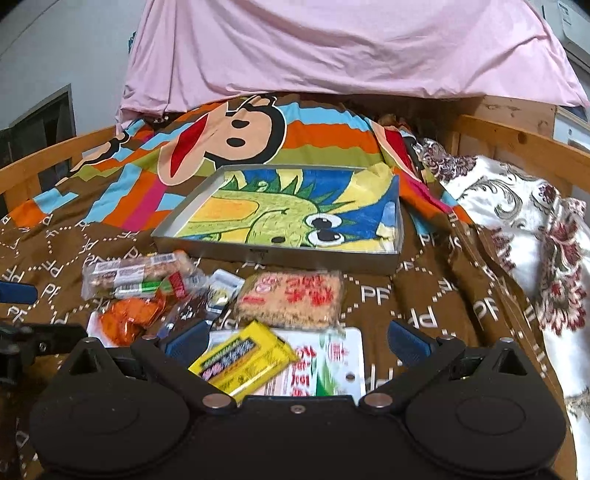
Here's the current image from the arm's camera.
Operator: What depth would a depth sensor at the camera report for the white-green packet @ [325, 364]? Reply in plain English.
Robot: 0.210 m, roughly.
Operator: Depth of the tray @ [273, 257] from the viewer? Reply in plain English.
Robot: I'd say 0.335 m.
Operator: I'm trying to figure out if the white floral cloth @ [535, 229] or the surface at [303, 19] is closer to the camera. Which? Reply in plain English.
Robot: Going with the white floral cloth @ [535, 229].
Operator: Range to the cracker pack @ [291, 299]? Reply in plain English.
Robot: 0.256 m, roughly.
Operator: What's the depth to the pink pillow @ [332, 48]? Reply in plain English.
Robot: Estimated at 0.599 m.
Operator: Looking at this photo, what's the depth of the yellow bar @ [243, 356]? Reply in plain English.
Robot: I'd estimate 0.200 m.
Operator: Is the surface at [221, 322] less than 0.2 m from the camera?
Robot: no
